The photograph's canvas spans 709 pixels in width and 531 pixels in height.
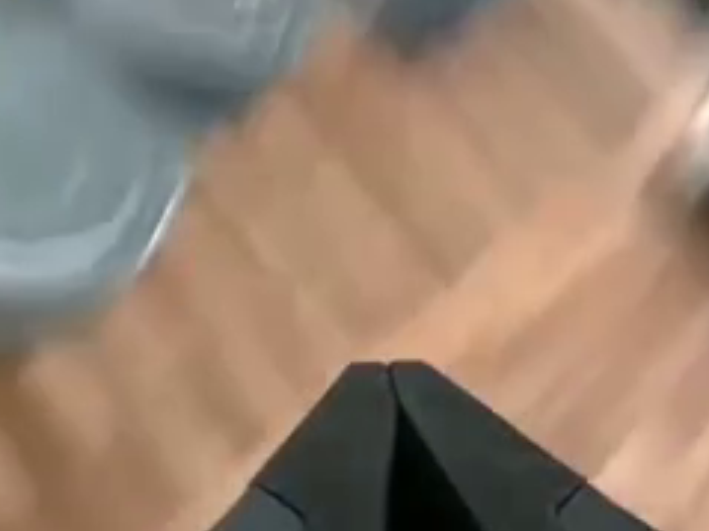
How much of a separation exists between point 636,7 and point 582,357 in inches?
8.39

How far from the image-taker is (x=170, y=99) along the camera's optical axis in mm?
239

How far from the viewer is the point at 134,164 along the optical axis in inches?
8.50

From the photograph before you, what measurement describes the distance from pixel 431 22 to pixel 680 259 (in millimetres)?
422

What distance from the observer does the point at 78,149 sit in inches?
8.27

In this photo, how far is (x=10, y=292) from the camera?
181mm

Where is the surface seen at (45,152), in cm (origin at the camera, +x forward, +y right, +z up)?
(20.5, -6.7, 2.5)

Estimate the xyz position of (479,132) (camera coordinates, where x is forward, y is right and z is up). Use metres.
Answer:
(0.347, 0.044, 0.048)

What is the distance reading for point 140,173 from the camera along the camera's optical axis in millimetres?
216

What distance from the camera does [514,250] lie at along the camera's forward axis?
12.73 inches

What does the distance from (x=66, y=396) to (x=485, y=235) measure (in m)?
0.16

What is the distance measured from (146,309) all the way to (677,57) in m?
0.32

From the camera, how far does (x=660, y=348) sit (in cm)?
62.7

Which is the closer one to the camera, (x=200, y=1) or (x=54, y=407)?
(x=54, y=407)

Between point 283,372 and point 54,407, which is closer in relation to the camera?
point 54,407

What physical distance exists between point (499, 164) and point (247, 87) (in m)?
0.12

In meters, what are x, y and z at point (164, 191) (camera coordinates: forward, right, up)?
(0.216, -0.043, 0.017)

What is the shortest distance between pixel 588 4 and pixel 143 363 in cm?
30.1

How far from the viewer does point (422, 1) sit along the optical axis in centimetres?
32.6

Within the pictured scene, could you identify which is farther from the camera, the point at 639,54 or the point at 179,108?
the point at 639,54

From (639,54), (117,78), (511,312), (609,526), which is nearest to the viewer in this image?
(609,526)

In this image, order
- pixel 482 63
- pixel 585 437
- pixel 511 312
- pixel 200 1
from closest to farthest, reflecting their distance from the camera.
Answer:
pixel 200 1 < pixel 511 312 < pixel 482 63 < pixel 585 437

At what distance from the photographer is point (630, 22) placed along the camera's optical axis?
455 millimetres
